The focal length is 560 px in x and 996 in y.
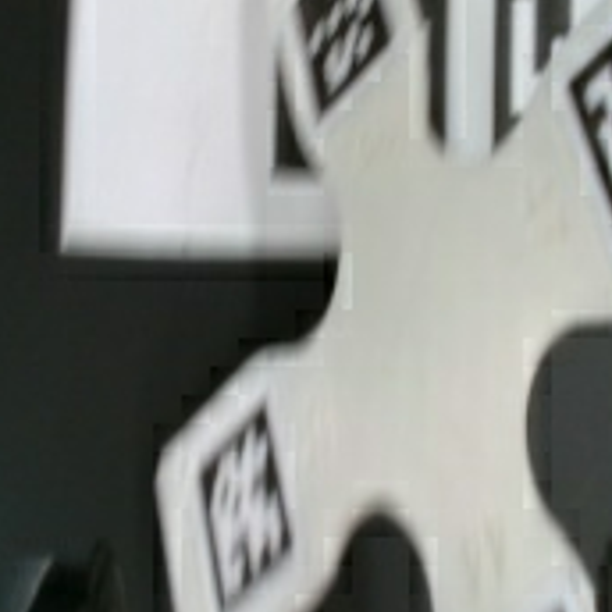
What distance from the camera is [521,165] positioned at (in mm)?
110

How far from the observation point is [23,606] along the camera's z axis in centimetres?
7.5

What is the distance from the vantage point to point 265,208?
0.150 m

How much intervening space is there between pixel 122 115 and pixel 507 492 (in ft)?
0.348

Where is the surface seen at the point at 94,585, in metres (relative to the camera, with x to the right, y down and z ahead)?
(-0.029, 0.021, 0.078)

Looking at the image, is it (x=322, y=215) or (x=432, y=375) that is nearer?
(x=432, y=375)

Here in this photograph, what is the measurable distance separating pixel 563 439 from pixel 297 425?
0.266ft

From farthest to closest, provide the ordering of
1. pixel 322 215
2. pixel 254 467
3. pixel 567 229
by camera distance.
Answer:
pixel 322 215, pixel 254 467, pixel 567 229

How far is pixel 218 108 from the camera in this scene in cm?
14.9

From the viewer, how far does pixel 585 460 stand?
0.511 feet

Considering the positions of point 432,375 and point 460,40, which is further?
point 460,40

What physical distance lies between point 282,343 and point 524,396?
6.5 cm

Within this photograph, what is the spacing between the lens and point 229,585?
0.126 meters

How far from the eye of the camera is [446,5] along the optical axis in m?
0.155

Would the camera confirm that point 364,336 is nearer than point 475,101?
Yes

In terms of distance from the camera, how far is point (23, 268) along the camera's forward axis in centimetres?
14.4

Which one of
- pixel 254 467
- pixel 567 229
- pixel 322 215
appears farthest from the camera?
pixel 322 215

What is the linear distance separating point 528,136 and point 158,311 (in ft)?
0.301

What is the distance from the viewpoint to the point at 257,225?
14.9 centimetres

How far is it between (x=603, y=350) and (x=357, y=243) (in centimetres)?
8.2

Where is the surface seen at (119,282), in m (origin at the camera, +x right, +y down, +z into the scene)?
(-0.048, -0.003, 0.146)

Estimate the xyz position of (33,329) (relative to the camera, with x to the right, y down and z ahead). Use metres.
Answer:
(-0.068, 0.003, 0.144)

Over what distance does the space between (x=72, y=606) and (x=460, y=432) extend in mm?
70
